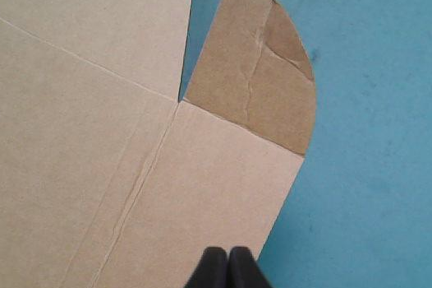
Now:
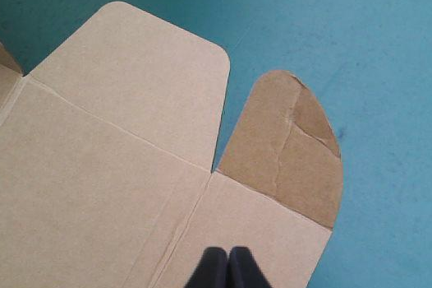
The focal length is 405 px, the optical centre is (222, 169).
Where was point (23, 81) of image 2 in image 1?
out of view
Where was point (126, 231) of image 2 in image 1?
[91, 166]
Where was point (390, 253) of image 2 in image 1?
[361, 178]
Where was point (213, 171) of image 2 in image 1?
[180, 100]
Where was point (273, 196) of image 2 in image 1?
[244, 124]
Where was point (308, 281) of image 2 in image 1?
[280, 209]
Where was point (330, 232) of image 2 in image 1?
[302, 159]
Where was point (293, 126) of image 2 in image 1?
[264, 47]
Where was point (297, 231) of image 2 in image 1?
[269, 160]
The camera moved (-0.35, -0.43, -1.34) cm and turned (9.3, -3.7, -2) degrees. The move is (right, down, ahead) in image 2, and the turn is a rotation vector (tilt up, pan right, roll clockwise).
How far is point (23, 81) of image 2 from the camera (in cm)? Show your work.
Match in image 1: out of view, so can't triangulate
Depth ~ 35.0 cm
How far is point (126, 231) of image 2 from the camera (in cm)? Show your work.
Match in image 1: (91, 166)
Lens distortion: small
Without the rotation = (91, 166) rotated by (-9.3, 3.7, 2) degrees = (117, 228)
Disparity in x = 117 - 126 = -9 px, too small to triangulate
Depth ~ 31.2 cm
